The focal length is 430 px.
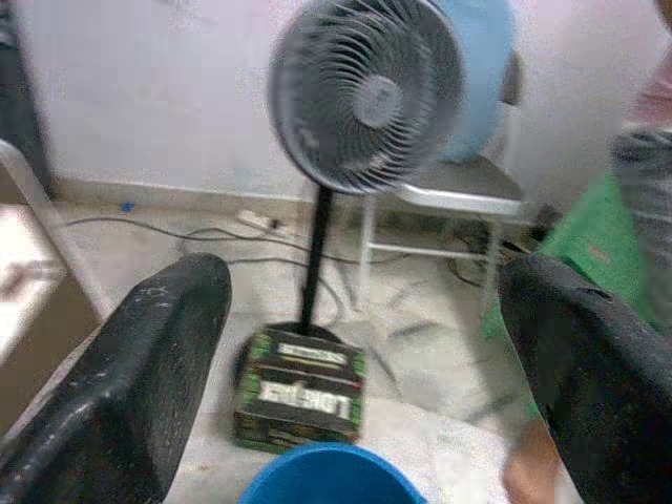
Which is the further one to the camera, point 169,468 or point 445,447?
point 445,447

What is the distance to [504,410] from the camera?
3.387 ft

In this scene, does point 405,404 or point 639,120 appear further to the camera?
point 405,404

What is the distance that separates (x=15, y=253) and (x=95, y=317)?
0.275 feet

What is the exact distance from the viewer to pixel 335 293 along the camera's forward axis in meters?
1.225

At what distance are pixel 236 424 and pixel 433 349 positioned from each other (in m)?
0.563

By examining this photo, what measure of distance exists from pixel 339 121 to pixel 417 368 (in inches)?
28.62

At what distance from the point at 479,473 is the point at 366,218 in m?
0.659

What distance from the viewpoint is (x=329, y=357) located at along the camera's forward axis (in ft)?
2.841

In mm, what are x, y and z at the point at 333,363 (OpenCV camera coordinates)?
(-13, 226, 858)

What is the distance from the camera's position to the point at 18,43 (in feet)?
3.431

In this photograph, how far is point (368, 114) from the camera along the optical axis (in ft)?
1.770

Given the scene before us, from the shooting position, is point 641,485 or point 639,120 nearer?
point 641,485

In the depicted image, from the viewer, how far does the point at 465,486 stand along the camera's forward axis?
86.5 centimetres

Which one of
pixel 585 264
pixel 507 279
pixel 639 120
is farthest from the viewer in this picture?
pixel 585 264

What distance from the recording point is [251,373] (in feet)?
2.667

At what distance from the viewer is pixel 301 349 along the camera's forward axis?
869 millimetres

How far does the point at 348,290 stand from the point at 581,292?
1.173 m

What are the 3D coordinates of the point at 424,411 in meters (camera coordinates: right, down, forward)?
(0.195, 0.367, 0.982)

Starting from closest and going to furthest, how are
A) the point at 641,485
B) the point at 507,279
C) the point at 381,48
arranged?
the point at 641,485, the point at 507,279, the point at 381,48

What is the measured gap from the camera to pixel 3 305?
224mm

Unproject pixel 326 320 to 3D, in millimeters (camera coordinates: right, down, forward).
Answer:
(-36, 184, 1133)

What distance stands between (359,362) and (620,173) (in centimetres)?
62.8
